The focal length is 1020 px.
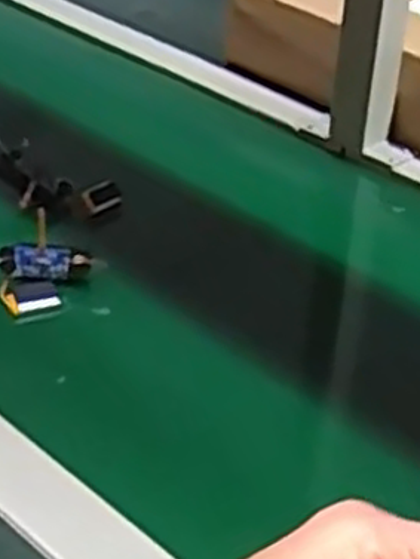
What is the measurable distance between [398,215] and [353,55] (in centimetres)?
13.2

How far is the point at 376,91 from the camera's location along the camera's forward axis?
2.638ft

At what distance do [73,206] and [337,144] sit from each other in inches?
9.40

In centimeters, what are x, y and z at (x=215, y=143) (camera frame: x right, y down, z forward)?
(0.6, -12.2, 92.2)

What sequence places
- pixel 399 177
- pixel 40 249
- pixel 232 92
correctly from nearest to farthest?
pixel 40 249, pixel 399 177, pixel 232 92

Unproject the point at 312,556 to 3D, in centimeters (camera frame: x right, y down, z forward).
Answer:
(2.5, 6.8, 24.4)

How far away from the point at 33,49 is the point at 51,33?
0.113ft

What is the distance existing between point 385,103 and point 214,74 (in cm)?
22.0

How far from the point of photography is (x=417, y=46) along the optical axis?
830 mm

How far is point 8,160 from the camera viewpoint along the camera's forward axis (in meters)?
0.720

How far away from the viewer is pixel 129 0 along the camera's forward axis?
4.872 feet

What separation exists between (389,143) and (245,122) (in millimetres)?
140

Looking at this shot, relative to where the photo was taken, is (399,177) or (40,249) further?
(399,177)

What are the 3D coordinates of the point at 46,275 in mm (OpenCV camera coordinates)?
(-101, -2, 648)

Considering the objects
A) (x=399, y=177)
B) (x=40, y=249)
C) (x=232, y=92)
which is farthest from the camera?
(x=232, y=92)

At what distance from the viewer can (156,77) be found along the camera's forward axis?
3.207 feet

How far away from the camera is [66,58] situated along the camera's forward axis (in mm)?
1021

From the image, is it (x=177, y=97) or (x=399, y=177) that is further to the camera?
(x=177, y=97)

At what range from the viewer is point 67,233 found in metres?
0.753

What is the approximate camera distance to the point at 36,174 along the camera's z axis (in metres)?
0.728

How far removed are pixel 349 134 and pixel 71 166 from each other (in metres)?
0.235

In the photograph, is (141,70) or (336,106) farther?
(141,70)

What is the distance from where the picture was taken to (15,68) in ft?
3.351
